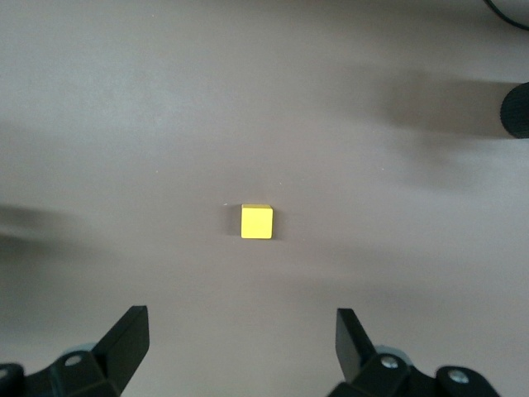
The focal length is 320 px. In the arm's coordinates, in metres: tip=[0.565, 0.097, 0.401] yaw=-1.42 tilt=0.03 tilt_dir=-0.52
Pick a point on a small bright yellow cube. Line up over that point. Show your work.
Small bright yellow cube: at (256, 217)
Going straight down, the gripper lands at: (253, 216)
Offset right in the picture ≈ 0.005 m
Offset up in the picture ≈ -0.001 m
Picture right, in the arm's axes = (cos(yaw), sin(yaw)) = (cos(-1.42), sin(-1.42)) = (0.150, -0.989)
Picture up, in the arm's axes = (-sin(yaw), cos(yaw)) = (0.989, 0.150)
Move = offset right * picture right + offset up * picture up = 0.005 * (0.150, -0.989) + (-0.001) * (0.989, 0.150) = (0.000, -0.005) m
Target = tip + move = (0.565, 0.097) + (0.000, -0.005) = (0.565, 0.092) m
Length of the move = sqrt(0.000^2 + (-0.005)^2) = 0.005 m
Lined up before the move (within 0.02 m)? 0.005 < 0.02, so yes
